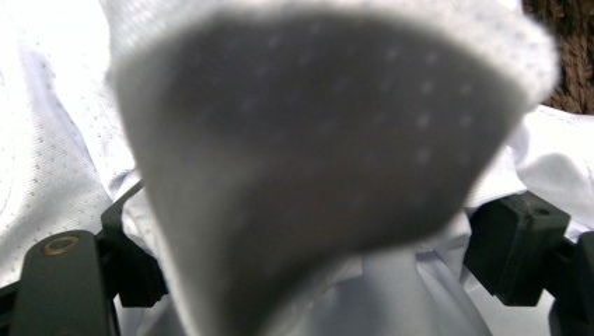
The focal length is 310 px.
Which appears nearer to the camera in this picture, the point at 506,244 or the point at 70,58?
the point at 506,244

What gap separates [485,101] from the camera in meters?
0.092

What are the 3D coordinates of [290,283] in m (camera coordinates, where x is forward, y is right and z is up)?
(0.073, -0.001, -0.028)

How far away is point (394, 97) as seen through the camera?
0.086 meters

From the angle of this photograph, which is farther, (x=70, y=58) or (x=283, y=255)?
(x=70, y=58)

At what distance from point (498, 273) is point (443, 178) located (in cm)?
2.6

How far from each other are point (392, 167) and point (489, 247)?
0.102ft

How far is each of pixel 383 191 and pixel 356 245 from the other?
0.62 inches

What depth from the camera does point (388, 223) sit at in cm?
7.8

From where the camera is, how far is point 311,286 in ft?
0.243

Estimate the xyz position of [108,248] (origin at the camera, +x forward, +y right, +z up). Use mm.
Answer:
(70, -43, -19)

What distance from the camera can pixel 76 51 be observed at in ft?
0.333

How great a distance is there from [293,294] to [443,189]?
0.048m

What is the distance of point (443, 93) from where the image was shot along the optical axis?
0.090 m

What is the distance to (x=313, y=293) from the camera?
0.074 metres

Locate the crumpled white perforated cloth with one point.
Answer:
(315, 140)

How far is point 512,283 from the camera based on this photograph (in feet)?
0.229
